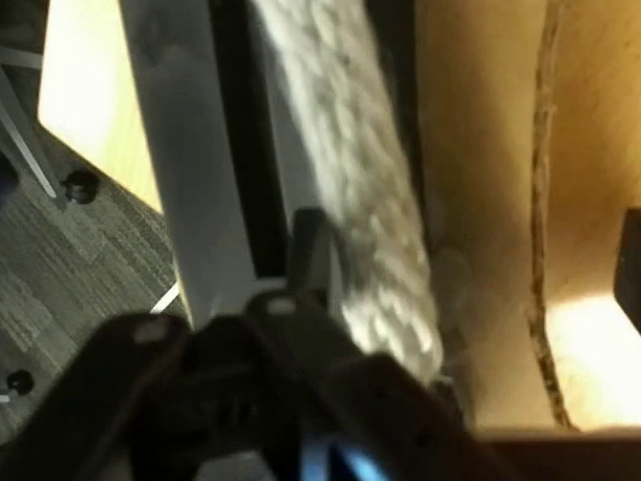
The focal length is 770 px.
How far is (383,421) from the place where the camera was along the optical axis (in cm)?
8.8

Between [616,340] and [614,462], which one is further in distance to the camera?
[616,340]

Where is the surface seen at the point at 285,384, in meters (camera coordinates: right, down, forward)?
(-0.005, 0.019, 0.103)

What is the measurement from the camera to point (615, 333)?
0.720ft

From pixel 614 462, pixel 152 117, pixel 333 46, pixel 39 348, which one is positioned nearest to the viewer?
pixel 614 462

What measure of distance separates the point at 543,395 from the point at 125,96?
189mm

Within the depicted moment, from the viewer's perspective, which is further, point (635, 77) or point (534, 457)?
point (635, 77)

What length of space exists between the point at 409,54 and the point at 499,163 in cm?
3.0

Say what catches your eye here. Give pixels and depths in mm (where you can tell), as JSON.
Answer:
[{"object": "rope", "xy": [330, 64]}, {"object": "board", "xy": [157, 75], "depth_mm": 177}]

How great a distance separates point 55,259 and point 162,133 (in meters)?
1.633

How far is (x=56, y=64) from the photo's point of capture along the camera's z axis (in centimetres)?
30.0

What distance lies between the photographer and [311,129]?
146 millimetres

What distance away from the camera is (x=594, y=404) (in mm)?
232

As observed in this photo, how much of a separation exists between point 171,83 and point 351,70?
0.053 meters

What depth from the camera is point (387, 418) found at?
3.46 inches

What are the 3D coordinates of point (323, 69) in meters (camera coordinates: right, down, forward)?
(0.001, -0.031, 0.140)

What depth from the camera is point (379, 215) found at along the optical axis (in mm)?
148

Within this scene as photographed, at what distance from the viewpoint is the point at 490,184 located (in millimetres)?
161
